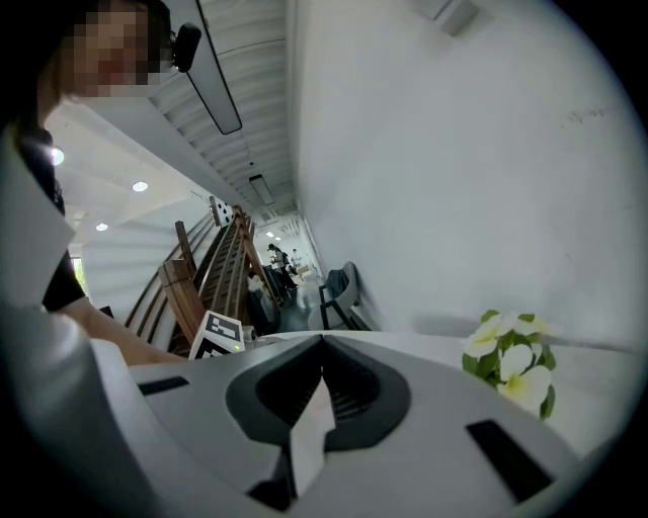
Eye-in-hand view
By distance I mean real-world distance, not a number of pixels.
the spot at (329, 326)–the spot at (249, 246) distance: 2.397 m
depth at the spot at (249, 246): 2.811 m
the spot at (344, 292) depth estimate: 1.082 m
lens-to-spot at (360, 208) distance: 0.753 m
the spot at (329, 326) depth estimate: 1.126 m
